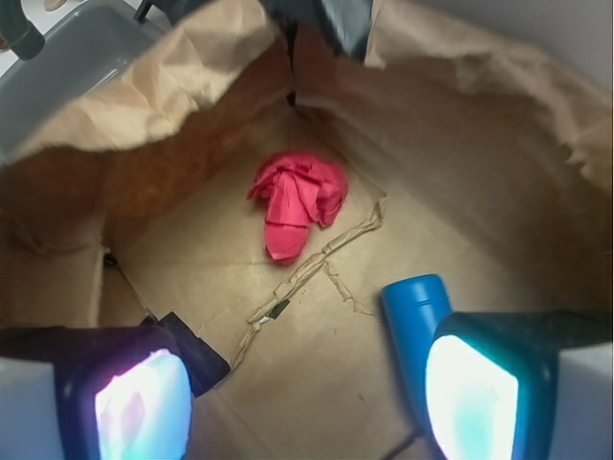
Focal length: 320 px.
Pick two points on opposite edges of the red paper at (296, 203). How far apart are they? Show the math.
Physical span ≈ 4.6 cm
Endpoints: (260, 167), (316, 223)
Span in the image = √((316 − 260)² + (223 − 167)²) = 79 px
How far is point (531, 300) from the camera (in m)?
0.181
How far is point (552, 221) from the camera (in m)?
0.156
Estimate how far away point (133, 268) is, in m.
0.204
